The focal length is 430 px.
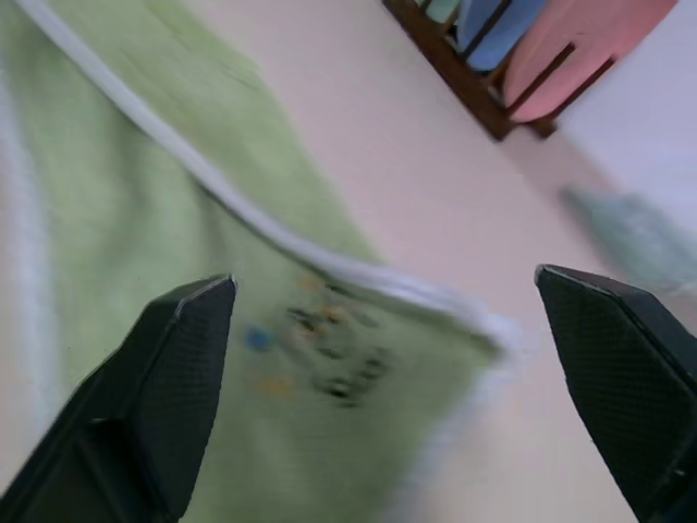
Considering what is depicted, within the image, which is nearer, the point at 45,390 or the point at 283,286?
the point at 45,390

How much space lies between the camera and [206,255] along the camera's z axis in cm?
16.7

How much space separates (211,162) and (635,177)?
48.3 centimetres

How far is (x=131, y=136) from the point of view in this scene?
7.07 inches

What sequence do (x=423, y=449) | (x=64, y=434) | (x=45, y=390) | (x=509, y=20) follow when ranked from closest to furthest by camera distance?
(x=64, y=434) → (x=45, y=390) → (x=423, y=449) → (x=509, y=20)

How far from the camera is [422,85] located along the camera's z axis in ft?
1.237

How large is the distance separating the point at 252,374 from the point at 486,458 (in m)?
0.103

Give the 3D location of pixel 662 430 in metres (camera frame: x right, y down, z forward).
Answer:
(0.047, 0.025, 0.062)

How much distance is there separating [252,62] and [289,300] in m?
0.164

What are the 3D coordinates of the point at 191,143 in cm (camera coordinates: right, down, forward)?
(-6.9, -5.4, 19.6)

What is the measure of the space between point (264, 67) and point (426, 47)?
0.208m

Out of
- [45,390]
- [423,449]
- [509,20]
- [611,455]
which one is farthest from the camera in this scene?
[509,20]

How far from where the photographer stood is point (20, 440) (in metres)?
0.112

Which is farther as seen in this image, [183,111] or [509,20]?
[509,20]

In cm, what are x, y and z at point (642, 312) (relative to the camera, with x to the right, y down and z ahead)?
(4.9, 0.9, 7.0)

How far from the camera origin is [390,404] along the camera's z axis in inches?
6.69

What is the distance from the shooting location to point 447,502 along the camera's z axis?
155mm

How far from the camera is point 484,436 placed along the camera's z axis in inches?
7.17

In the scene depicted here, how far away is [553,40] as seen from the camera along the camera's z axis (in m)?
0.376

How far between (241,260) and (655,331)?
0.141 m

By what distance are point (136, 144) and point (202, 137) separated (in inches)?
1.25

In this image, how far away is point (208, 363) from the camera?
8.4 cm

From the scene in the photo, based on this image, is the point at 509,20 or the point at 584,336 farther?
the point at 509,20
